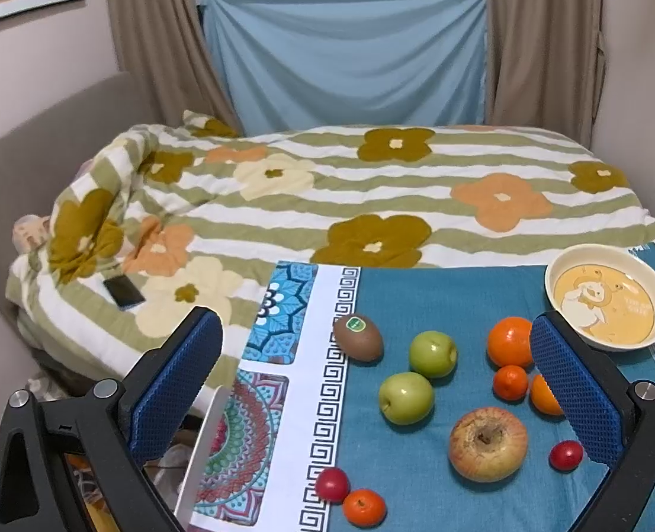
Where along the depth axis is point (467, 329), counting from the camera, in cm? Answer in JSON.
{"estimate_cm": 42.6}
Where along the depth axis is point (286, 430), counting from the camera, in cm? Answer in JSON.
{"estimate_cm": 35.8}
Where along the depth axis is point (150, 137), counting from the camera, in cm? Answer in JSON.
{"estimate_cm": 125.0}
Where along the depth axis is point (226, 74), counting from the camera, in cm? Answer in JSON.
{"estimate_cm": 153.7}
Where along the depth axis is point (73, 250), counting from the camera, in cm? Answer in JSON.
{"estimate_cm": 85.2}
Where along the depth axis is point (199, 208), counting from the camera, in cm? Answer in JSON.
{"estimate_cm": 108.2}
